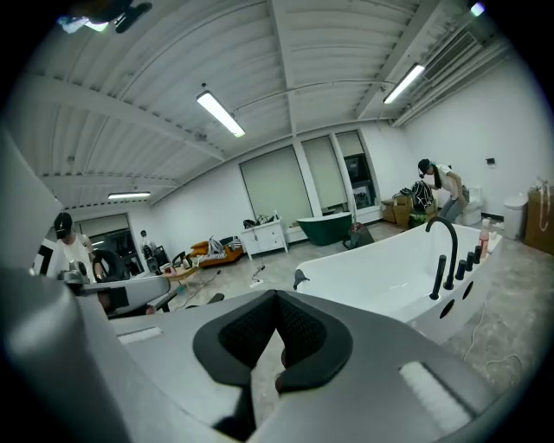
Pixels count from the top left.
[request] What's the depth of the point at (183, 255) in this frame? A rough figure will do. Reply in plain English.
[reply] 3.1 m from the camera.
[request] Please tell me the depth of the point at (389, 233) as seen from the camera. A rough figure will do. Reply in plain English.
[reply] The depth is 2.1 m.
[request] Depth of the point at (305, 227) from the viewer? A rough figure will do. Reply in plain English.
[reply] I'd say 2.7 m.
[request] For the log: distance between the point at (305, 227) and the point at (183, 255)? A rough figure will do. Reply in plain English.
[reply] That's roughly 3.4 m.
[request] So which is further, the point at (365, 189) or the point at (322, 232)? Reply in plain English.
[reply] The point at (365, 189), it's more distant.
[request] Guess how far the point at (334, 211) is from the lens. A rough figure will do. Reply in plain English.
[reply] About 3.2 m.
